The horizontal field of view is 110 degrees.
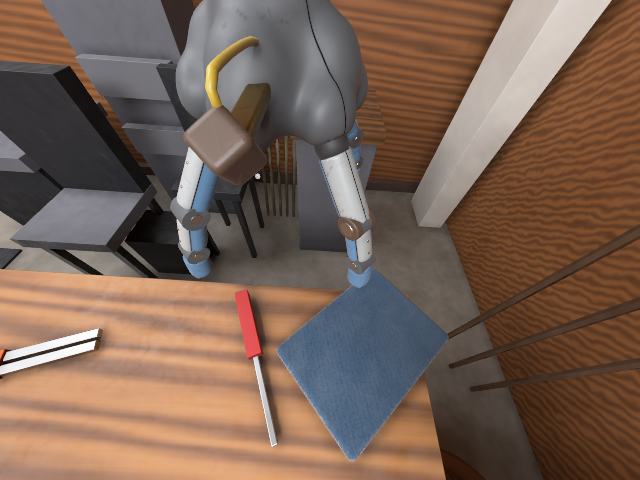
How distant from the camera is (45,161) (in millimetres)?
1004

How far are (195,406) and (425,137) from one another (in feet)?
6.413

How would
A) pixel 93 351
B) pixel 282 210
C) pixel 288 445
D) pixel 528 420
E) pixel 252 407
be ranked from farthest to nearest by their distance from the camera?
pixel 282 210
pixel 528 420
pixel 93 351
pixel 252 407
pixel 288 445

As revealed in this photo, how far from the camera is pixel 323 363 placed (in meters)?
0.431

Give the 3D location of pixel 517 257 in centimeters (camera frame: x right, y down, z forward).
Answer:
(103.3, 9.2, 117.4)

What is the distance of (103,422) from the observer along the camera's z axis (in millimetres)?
382

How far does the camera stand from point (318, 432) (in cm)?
38.8

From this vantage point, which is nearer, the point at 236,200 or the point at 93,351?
the point at 93,351

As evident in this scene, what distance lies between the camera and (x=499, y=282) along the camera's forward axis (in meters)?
1.278

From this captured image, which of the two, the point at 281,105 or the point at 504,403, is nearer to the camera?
the point at 281,105

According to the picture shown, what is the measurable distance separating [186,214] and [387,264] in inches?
61.07

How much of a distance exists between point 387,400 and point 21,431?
61.4 cm

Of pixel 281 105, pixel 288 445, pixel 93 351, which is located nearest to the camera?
pixel 281 105

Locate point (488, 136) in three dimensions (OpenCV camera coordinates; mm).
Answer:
(907, -557, 1208)

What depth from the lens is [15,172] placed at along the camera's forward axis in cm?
116.5

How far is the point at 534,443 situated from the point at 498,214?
3.675 ft

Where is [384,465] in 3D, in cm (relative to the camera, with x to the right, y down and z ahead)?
(10.6, 36.9, 36.7)

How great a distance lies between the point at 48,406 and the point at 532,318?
1.639 metres

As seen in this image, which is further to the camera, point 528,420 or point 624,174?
point 528,420

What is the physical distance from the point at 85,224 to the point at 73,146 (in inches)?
12.93

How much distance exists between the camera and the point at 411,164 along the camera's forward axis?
1.876 meters

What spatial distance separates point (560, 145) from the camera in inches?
39.27

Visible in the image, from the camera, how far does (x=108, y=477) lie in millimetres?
344
